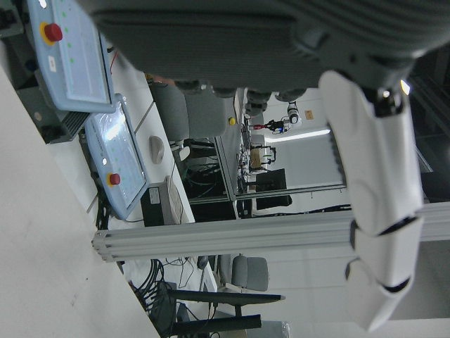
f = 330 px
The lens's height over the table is 38.9 cm.
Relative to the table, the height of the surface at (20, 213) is 0.0 cm.
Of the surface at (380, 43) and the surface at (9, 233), the surface at (380, 43) is higher.
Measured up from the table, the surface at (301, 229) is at 39.9 cm.
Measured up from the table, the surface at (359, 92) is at 40.9 cm.
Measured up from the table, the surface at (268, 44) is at 38.7 cm.
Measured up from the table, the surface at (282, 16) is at 39.1 cm.
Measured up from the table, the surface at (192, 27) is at 36.9 cm.
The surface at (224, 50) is 37.6 cm above the table.
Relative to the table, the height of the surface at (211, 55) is 37.2 cm.
